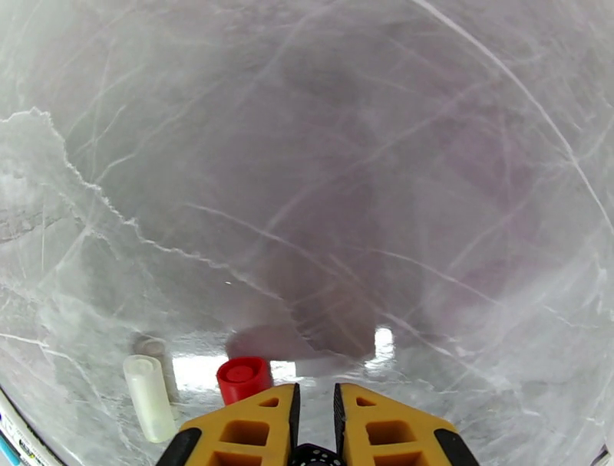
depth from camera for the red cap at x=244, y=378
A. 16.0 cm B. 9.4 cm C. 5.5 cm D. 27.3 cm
B

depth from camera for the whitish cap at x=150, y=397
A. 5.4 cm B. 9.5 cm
B

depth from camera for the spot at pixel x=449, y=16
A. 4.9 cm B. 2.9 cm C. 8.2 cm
C

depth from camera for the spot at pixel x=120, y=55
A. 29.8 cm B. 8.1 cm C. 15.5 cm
B

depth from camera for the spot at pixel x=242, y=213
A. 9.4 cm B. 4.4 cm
A

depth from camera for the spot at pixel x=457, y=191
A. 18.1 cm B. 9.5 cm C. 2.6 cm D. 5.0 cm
B

